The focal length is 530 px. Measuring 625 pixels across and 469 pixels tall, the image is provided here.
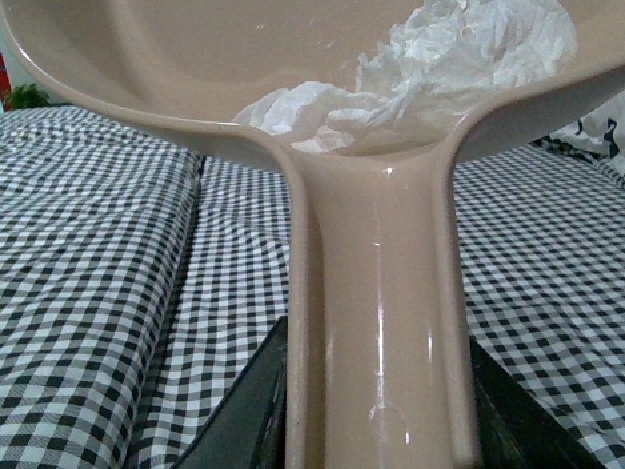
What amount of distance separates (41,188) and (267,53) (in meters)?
0.738

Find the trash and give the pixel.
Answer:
[427,64]

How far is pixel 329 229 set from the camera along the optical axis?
0.094 metres

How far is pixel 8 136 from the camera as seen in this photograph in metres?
1.147

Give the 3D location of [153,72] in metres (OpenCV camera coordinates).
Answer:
(-0.056, -0.057, 0.187)

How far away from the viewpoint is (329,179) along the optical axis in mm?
100

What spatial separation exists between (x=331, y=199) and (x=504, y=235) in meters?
0.702

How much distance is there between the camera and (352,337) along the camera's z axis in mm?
84

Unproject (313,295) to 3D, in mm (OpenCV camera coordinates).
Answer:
(0, 10, 84)

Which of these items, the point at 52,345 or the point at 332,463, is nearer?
the point at 332,463

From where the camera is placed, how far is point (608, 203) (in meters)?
0.828

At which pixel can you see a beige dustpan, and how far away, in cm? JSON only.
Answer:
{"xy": [227, 16], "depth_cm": 18.6}

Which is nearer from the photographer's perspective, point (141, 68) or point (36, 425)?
point (141, 68)

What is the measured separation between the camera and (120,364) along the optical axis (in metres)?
0.431

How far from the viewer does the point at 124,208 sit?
72.5cm

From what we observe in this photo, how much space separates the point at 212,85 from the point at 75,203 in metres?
0.638

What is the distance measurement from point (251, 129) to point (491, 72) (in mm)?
79

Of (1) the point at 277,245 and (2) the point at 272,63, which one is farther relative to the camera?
(1) the point at 277,245

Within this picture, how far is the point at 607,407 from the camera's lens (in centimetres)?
43.3
